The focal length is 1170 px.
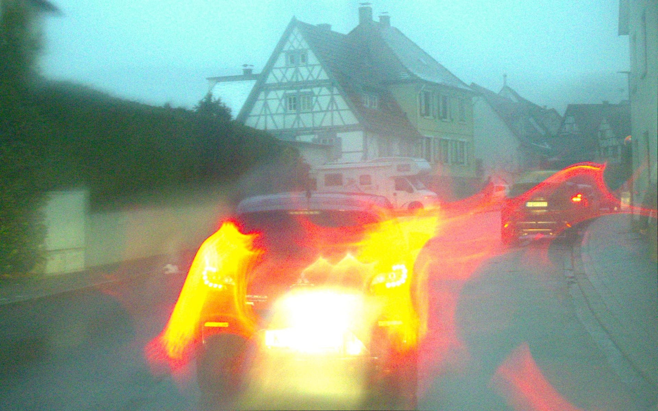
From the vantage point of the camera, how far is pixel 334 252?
778cm

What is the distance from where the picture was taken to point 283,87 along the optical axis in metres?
65.9

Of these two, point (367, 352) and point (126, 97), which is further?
point (126, 97)

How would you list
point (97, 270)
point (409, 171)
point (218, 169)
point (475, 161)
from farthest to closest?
point (475, 161) → point (409, 171) → point (218, 169) → point (97, 270)

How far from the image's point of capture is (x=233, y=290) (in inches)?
307

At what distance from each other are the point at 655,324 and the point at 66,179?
1068cm

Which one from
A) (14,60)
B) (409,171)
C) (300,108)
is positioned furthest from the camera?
(300,108)

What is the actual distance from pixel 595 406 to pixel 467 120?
69.1 metres

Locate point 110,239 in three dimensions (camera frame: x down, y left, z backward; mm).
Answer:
(709, 4070, -22053)

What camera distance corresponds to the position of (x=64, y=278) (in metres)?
19.2

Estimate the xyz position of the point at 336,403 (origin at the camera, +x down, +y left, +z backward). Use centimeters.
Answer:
(131, -6, -763)

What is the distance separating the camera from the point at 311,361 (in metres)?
7.69

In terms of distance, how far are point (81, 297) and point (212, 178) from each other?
419 inches

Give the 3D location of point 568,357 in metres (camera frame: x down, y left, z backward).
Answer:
(1.40, -2.18, -10.58)

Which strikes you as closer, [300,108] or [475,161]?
[300,108]

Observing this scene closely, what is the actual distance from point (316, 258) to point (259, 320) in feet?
1.82

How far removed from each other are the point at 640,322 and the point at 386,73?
59.2 metres

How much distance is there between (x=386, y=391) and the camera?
7.70 metres

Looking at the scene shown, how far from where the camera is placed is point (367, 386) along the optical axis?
25.3 ft

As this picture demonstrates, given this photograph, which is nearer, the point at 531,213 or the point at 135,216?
the point at 135,216

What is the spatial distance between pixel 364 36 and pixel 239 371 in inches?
2645

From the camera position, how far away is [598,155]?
53.5 m

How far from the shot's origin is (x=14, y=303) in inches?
606
